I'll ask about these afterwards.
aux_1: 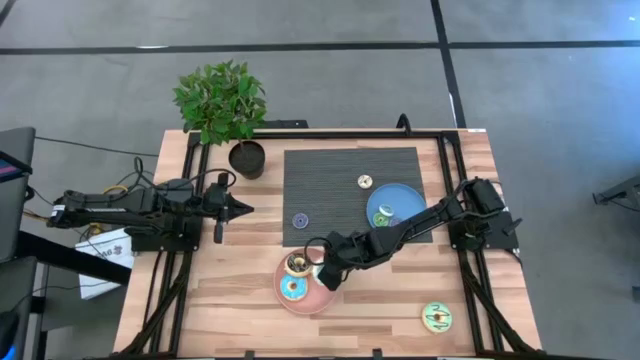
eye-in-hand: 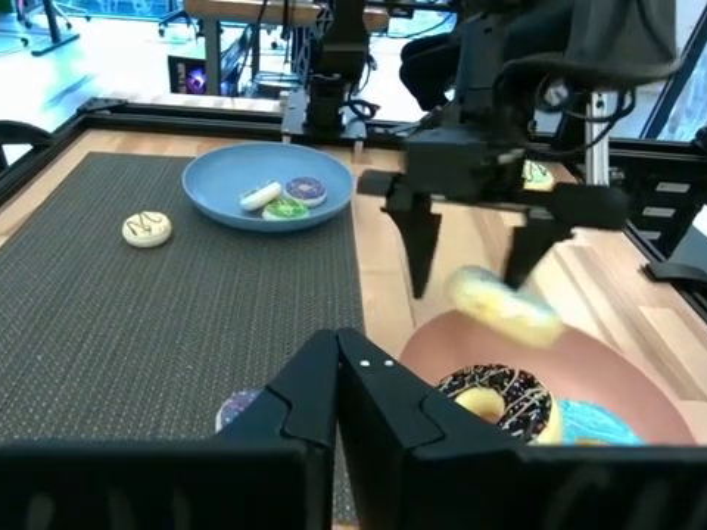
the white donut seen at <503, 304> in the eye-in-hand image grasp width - 31 millimetres
